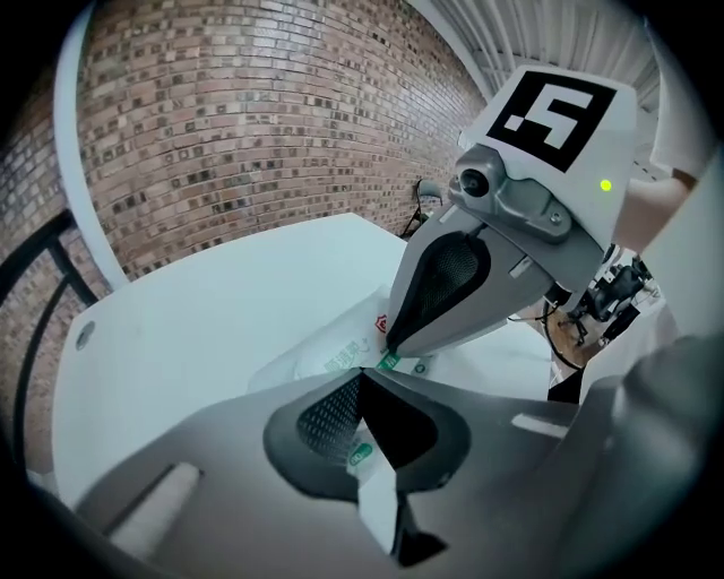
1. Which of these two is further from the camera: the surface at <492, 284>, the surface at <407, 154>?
Of the surface at <492, 284> and the surface at <407, 154>, the one farther from the camera is the surface at <407, 154>.
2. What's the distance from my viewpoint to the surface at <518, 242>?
The distance from the camera to the surface at <518, 242> is 82 mm.
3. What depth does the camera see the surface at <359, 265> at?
As far as I can tell, the surface at <359, 265> is 311 mm from the camera.
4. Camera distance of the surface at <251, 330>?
Relative to the camera, the surface at <251, 330> sits at a depth of 183 mm.
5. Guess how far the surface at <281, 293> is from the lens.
In this image, the depth of the surface at <281, 293> is roughly 235 mm.
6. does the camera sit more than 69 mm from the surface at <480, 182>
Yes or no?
Yes.
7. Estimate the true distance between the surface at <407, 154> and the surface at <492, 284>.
As the crow flies, the surface at <407, 154> to the surface at <492, 284> is 1814 mm.
